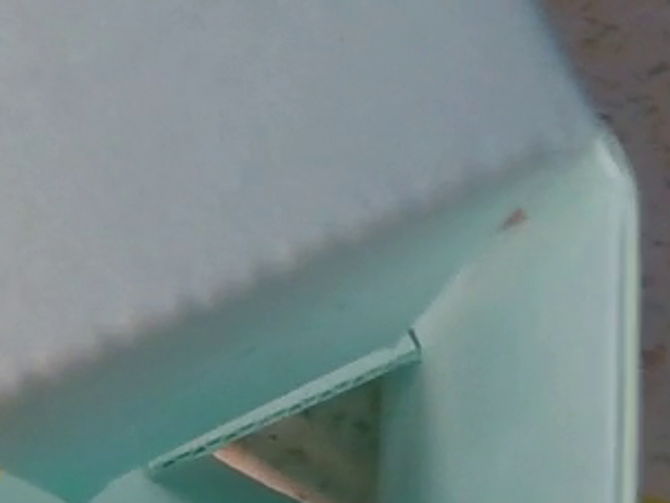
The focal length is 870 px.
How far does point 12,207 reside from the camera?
0.043 metres

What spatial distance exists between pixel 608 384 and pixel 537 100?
0.017 metres

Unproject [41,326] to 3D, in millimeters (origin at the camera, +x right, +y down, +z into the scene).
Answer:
(-15, 4, 43)

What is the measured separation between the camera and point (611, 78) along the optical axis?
0.150 metres

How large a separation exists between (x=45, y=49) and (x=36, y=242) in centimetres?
1.1

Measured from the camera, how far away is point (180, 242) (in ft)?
0.147

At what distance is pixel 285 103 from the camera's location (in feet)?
0.154

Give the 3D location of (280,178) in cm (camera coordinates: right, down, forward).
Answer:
(-0.3, -0.4, 4.6)

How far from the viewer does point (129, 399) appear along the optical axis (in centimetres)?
5.6

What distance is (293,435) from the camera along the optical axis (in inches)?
5.85

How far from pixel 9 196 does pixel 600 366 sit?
36mm

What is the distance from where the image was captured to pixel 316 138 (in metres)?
0.047

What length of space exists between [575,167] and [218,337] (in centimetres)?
2.3

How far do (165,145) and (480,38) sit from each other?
19 millimetres

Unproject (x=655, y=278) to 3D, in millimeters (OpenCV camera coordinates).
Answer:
(52, 4, 149)

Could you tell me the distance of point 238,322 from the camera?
0.050 m

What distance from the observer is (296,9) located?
48 mm

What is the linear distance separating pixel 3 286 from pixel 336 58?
0.022 meters
